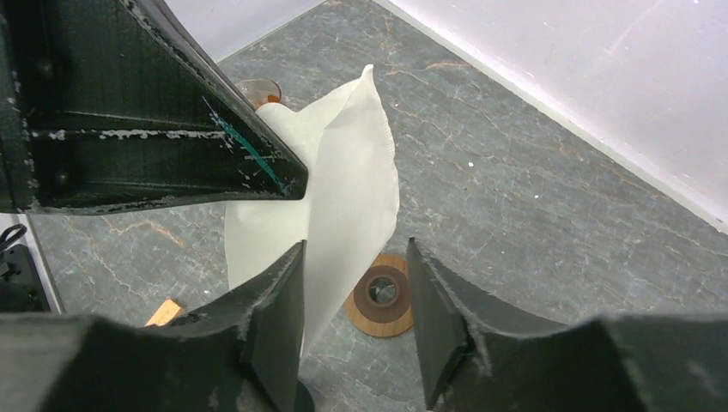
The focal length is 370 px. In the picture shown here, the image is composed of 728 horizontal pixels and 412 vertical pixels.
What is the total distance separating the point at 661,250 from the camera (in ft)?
1.472

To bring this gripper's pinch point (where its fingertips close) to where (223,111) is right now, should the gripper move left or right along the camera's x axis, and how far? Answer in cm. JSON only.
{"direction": "left", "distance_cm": 4.2}

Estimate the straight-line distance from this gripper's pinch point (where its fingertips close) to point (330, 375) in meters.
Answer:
0.322

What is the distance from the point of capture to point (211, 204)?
54.0cm

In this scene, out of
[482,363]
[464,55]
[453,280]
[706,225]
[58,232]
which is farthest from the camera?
[464,55]

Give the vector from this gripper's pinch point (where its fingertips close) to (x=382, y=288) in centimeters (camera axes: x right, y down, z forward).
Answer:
(2.6, 8.1, 29.6)

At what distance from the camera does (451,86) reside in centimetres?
60.5

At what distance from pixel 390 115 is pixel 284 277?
0.515m

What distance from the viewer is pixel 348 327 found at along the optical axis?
0.442 meters

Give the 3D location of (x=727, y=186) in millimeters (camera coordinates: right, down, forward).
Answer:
(443, -25, 447)

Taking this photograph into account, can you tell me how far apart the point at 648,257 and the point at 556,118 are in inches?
9.02

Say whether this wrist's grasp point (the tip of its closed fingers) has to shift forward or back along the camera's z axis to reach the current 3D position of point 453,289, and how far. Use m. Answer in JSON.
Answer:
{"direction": "back", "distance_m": 0.056}

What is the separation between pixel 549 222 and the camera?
0.479 meters

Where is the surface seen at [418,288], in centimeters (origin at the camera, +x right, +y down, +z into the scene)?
(1.9, 2.7, 12.4)

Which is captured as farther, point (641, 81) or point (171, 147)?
point (641, 81)

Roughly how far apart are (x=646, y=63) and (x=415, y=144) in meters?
0.295

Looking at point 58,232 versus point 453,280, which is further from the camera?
point 58,232

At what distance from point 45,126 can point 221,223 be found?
17.63 inches

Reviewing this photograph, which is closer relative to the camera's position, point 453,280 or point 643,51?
point 453,280

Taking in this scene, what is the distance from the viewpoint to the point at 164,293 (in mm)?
483

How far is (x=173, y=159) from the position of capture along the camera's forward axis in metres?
0.117

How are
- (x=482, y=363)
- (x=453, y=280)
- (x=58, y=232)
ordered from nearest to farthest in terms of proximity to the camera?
(x=482, y=363) < (x=453, y=280) < (x=58, y=232)

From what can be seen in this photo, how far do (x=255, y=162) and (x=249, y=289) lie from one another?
1.95 inches

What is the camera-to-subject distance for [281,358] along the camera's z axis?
0.319 ft

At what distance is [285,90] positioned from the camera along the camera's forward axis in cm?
63.5

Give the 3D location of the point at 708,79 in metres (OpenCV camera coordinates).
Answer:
(0.376, -0.139, 0.400)

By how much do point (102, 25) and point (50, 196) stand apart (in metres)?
0.048
